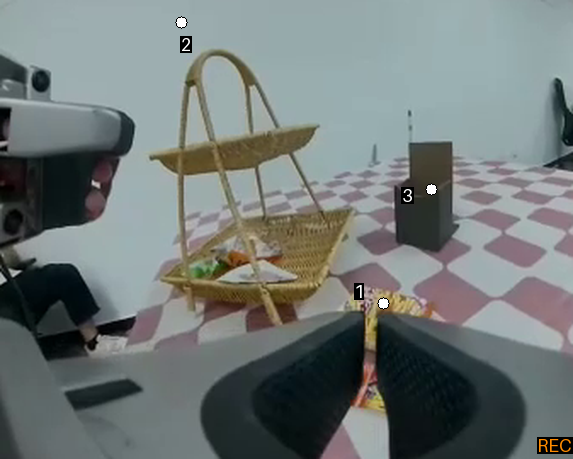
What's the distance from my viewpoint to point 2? ~112.3 cm.
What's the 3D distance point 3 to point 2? ~150.1 cm.
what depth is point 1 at ~23.6 cm.
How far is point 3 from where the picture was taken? ~36.2 cm.
